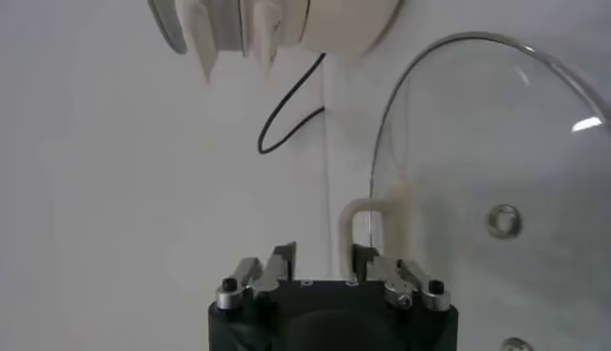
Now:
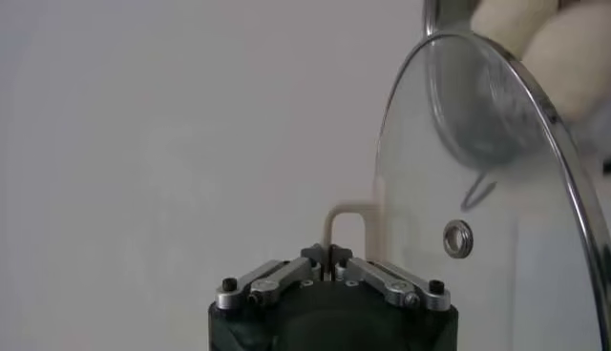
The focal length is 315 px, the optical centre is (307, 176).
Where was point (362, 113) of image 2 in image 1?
[173, 79]
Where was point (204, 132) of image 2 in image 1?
[7, 92]
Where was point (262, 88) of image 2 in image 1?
[73, 53]
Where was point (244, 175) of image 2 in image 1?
[52, 135]
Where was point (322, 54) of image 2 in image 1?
[134, 27]
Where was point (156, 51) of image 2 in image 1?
out of view
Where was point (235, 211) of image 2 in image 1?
[39, 172]
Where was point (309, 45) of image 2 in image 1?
[122, 18]
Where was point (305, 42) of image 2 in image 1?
[117, 16]
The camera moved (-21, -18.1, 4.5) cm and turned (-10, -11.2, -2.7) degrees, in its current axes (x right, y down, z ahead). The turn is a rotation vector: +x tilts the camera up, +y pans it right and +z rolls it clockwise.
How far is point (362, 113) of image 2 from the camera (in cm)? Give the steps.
Same point in image 1: (173, 79)
Lens distortion: small
Corrected for the turn = (173, 79) rotated by (10, 11.2, 2.7) degrees = (240, 18)
Parallax in x = 240 - 362 = -122 px
Pixels from centre = 240 - 307 = -67 px
Depth = (focal length × move right - pixels from centre × move ahead) / parallax = (315 × (-21) - (-67) × 4.5) / (-122) = (-6615 - (-301.5)) / (-122) = -6313.5 / (-122) = 51.8 cm
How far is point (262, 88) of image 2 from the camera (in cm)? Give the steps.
Same point in image 1: (73, 53)
Lens distortion: small
Corrected for the turn = (73, 53) rotated by (10, 11.2, 2.7) degrees = (149, -6)
Parallax in x = 149 - 262 = -113 px
Pixels from centre = 149 - 307 = -158 px
Depth = (focal length × move right - pixels from centre × move ahead) / parallax = (315 × (-21) - (-158) × 4.5) / (-113) = (-6615 - (-711)) / (-113) = -5904 / (-113) = 52.2 cm
